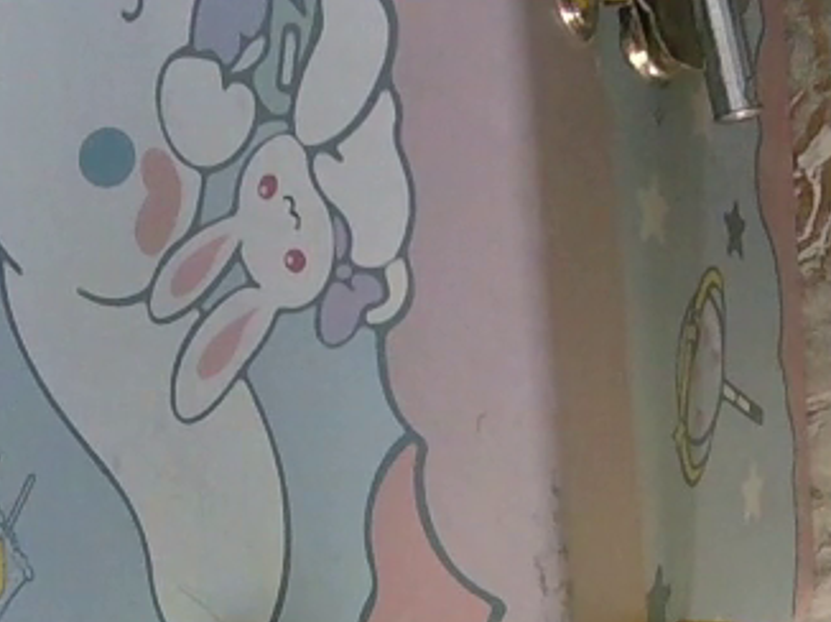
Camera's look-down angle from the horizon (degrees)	53
